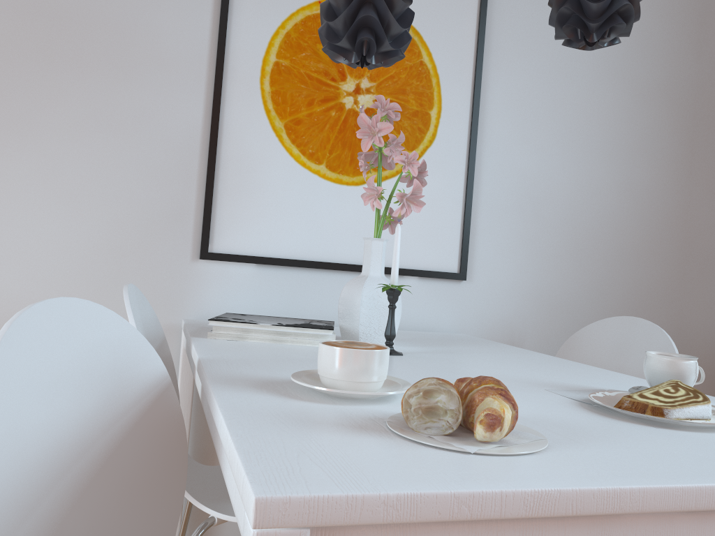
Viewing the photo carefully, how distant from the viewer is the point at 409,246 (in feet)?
6.06

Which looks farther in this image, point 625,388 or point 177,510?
point 625,388

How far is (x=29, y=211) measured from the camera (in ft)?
5.14

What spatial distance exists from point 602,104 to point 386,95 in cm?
77

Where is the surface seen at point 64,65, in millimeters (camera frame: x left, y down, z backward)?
(703, -501, -1586)

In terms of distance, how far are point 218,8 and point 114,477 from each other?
1.32 metres

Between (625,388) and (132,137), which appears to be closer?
(625,388)

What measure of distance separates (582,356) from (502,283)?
0.32 metres

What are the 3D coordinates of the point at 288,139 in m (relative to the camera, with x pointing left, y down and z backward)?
(0.14, -0.34, -1.74)

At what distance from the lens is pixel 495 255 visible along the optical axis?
1.94 meters

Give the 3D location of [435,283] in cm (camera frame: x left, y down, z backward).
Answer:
(-29, 7, -188)

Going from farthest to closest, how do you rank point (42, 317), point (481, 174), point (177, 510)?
point (481, 174)
point (177, 510)
point (42, 317)

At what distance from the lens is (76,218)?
5.24 feet

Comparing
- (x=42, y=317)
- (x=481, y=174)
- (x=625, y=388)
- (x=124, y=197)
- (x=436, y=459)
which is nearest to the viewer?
(x=436, y=459)

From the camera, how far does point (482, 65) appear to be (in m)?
1.90

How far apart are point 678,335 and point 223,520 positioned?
1700mm

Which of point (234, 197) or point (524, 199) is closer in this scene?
point (234, 197)

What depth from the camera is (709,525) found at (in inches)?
21.6

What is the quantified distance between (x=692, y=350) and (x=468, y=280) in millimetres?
902

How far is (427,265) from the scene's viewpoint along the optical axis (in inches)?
73.4

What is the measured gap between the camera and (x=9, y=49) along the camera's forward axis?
5.09ft

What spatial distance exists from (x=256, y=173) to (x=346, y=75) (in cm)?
39

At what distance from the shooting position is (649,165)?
82.7 inches
